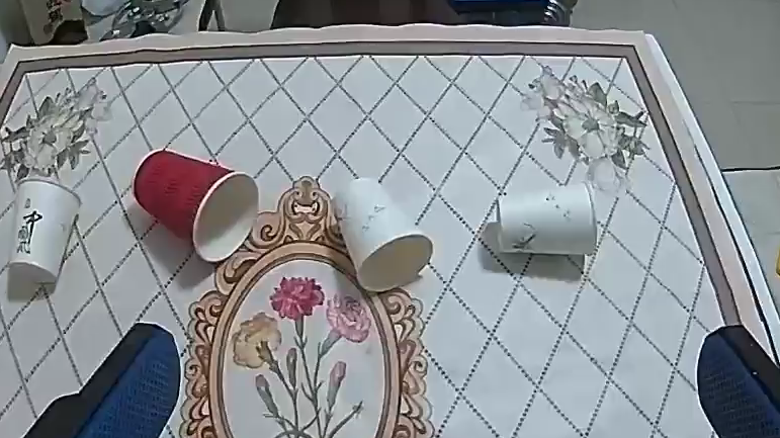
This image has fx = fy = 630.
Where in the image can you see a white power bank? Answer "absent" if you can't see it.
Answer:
absent
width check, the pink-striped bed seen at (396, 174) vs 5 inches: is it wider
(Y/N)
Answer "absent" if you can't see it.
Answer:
absent
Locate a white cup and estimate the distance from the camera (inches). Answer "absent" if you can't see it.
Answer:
(380, 231), 21.2 inches
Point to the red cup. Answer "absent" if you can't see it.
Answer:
(193, 203)
